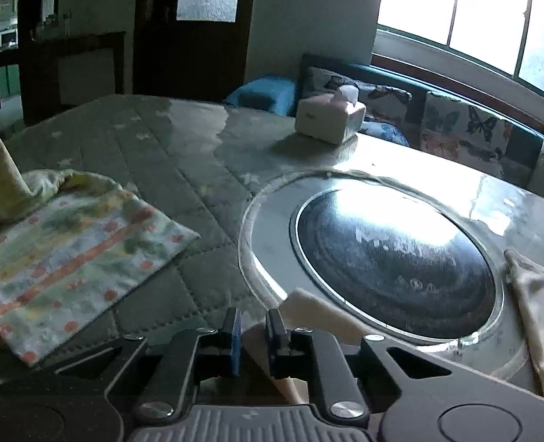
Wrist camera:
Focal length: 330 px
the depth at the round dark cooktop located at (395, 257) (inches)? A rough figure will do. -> 11
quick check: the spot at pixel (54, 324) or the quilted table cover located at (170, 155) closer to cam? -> spot at pixel (54, 324)
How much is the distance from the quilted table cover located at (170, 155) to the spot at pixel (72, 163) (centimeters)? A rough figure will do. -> 13
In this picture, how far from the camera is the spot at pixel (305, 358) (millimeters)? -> 97
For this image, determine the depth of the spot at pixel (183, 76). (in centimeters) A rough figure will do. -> 215
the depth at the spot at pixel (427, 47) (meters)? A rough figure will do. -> 2.11
